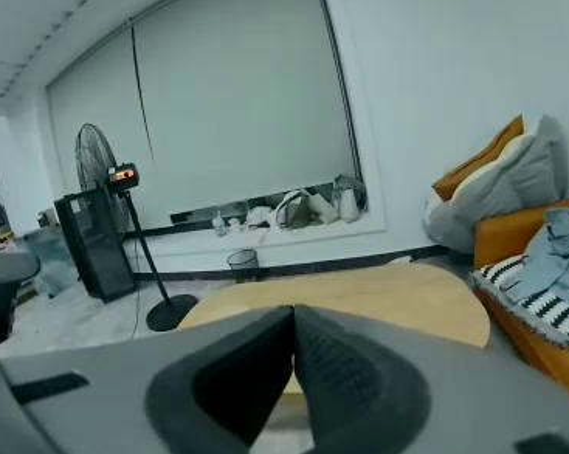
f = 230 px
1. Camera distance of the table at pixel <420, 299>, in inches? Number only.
26
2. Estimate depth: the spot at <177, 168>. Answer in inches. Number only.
74
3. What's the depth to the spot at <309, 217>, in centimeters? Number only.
167
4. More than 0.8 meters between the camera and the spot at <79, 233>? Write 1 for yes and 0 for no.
1
